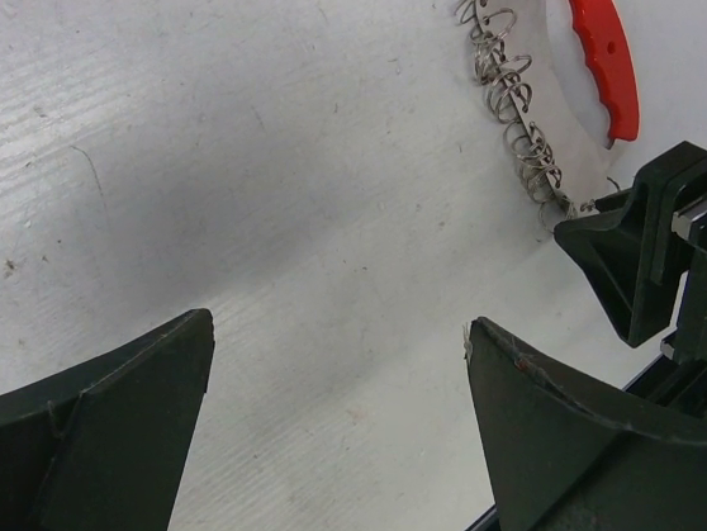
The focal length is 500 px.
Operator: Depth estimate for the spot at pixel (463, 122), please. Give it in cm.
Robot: About 25.5 centimeters.
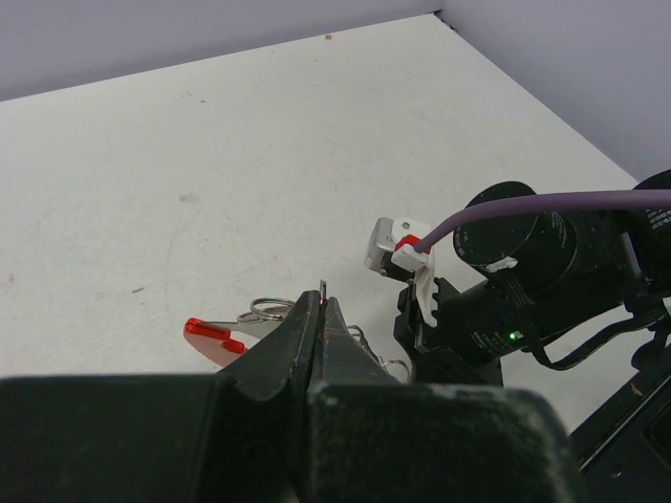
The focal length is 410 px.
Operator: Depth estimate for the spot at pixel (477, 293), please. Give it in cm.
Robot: About 29.7 centimeters.
